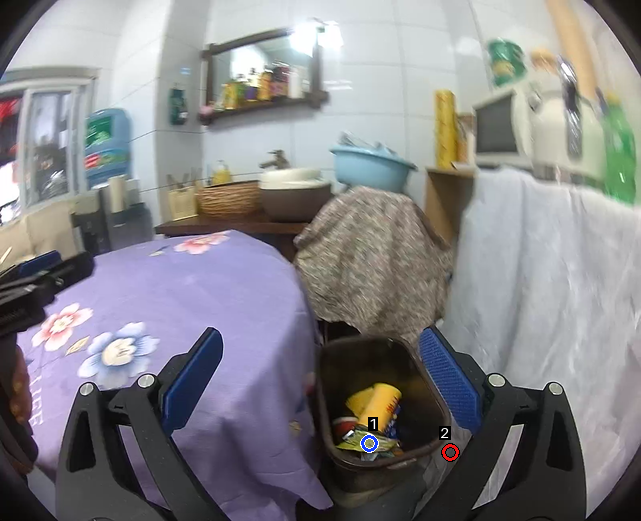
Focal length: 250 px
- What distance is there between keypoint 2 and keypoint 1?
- ~25.6 centimeters
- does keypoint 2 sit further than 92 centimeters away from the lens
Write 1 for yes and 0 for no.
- 0
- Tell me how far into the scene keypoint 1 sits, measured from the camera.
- ~38.2 centimeters
